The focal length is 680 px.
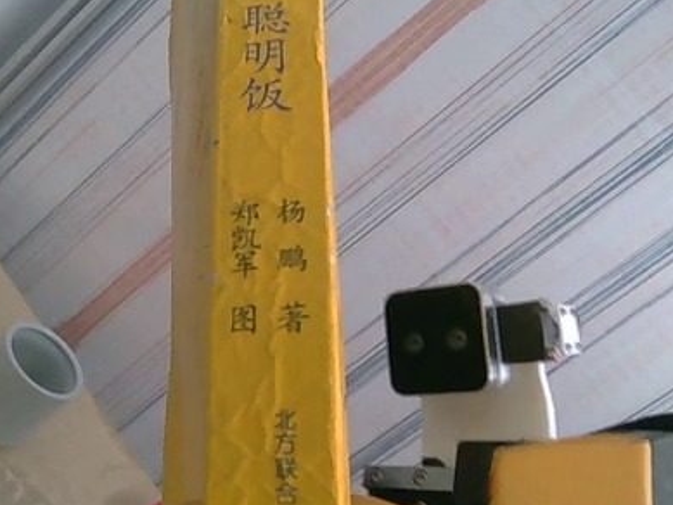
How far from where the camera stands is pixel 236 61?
7.6 cm

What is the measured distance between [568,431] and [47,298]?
563 millimetres

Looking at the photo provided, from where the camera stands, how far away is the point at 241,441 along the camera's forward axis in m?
0.06

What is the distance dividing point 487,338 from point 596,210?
0.44m

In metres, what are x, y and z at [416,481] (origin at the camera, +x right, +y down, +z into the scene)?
(0.030, 0.087, 0.256)

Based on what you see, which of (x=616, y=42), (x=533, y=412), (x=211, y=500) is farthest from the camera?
(x=616, y=42)

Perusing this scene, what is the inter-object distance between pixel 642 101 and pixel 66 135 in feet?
1.90

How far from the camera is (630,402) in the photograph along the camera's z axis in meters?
0.65

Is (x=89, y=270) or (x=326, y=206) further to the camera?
(x=89, y=270)

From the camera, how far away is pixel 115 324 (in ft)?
2.36

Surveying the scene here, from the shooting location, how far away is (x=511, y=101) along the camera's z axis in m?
0.66

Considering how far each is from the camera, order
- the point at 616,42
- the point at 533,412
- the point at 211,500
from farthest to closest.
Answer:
the point at 616,42
the point at 533,412
the point at 211,500

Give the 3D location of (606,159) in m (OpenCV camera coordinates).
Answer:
(0.244, -0.084, 0.645)

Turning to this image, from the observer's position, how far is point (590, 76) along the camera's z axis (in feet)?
2.12

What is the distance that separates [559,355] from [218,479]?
0.22 metres

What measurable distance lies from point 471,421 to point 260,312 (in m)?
0.21

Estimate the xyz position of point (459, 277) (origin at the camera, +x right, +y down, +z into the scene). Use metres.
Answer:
(0.117, 0.025, 0.666)

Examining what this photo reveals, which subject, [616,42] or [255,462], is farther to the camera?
[616,42]

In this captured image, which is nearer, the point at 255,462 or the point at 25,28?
the point at 255,462

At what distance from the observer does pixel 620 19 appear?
641mm

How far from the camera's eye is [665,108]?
0.64 metres

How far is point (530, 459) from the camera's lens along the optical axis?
0.502 ft

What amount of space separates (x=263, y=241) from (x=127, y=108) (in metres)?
0.70
